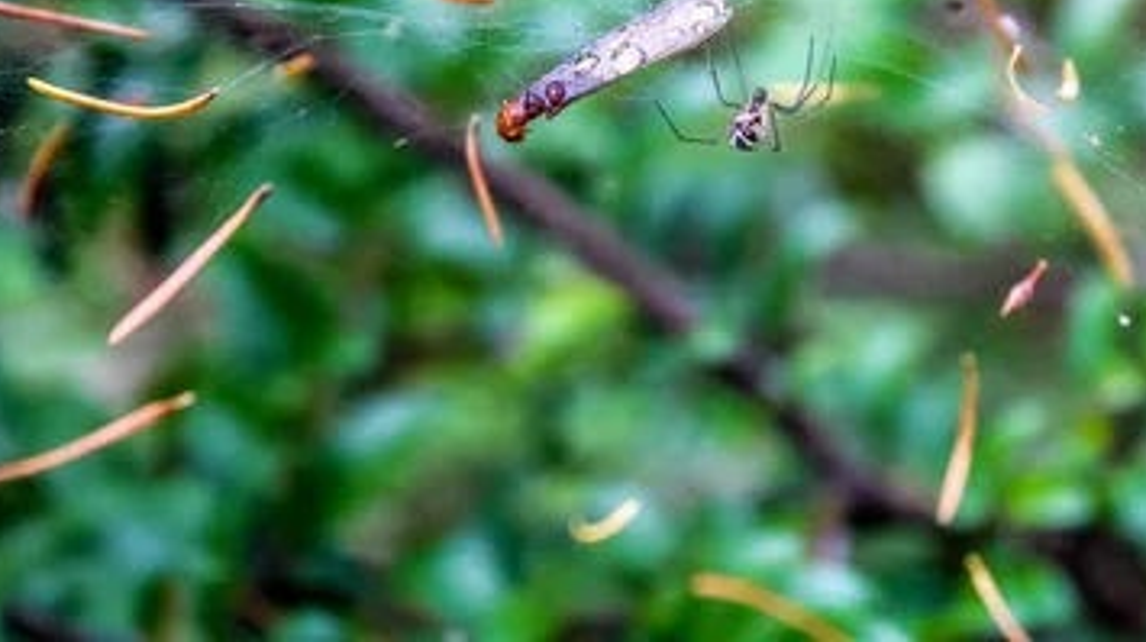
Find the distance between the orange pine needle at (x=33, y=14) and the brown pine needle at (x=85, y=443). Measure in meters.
Roughly 0.032 m
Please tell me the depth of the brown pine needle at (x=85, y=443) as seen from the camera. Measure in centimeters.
Roughly 19.0 cm
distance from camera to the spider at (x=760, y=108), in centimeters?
Roughly 20.2 cm
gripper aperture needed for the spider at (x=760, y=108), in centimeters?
Roughly 0.8 cm
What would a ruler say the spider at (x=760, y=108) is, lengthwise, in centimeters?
Roughly 1.3 cm
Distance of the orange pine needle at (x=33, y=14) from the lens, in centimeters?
Roughly 18.1 cm
